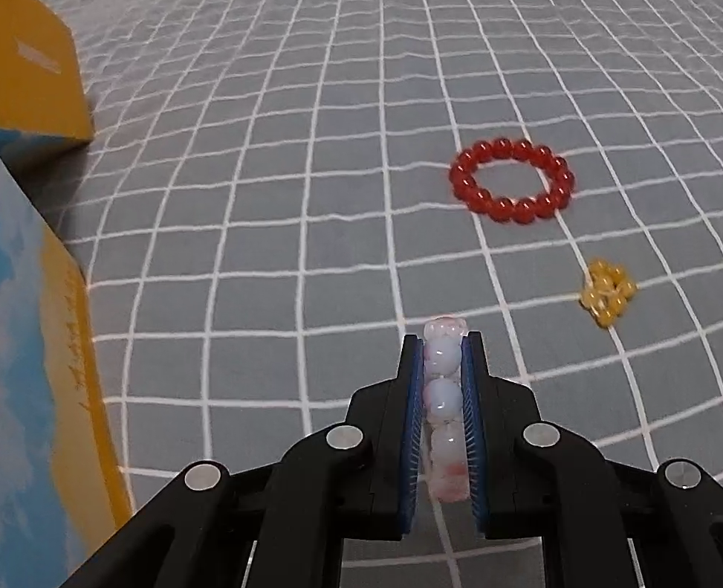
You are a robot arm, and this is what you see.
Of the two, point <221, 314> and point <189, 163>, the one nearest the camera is point <221, 314>.
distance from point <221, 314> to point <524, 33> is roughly 372 millimetres
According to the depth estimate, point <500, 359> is 198 millimetres from the camera.
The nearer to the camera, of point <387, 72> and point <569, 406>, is point <569, 406>.
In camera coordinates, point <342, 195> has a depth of 269 millimetres.
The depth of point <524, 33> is 369 millimetres.
